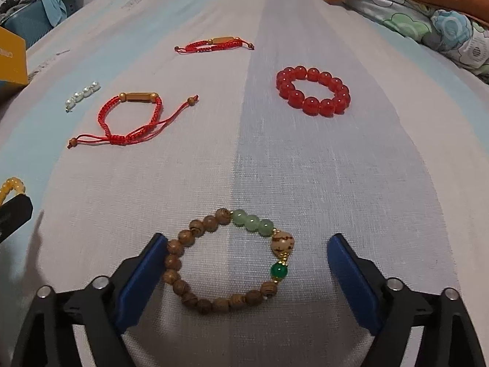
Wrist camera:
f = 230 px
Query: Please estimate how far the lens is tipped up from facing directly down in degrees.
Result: 33
